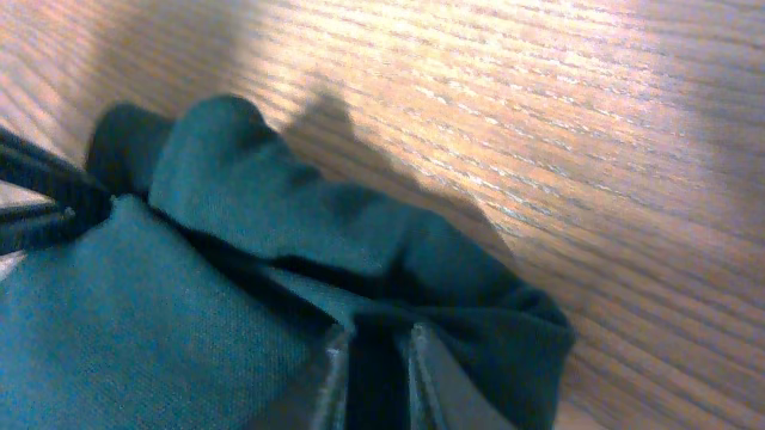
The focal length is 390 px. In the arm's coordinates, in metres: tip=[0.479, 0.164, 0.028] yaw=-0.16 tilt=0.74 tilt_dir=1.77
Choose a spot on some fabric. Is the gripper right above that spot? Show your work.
Fabric: at (169, 315)
Spot straight below the gripper: (378, 355)
Offset right in the image ≈ -0.058 m
Offset up in the image ≈ 0.009 m
Image right, in the arm's axes = (cos(yaw), sin(yaw)) = (cos(-0.16), sin(-0.16)) = (0.987, -0.159)
Image up, in the arm's axes = (-sin(yaw), cos(yaw)) = (0.159, 0.987)
Move = offset right * image right + offset up * image up = -0.058 * (0.987, -0.159) + 0.009 * (0.159, 0.987) = (-0.056, 0.018) m
Goal = tip + move = (0.479, 0.164) + (-0.056, 0.018) = (0.423, 0.182) m
Length of the move = sqrt((-0.056)^2 + 0.018^2) = 0.059 m
Lined up (within 0.02 m)? 0.059 >= 0.02, so no
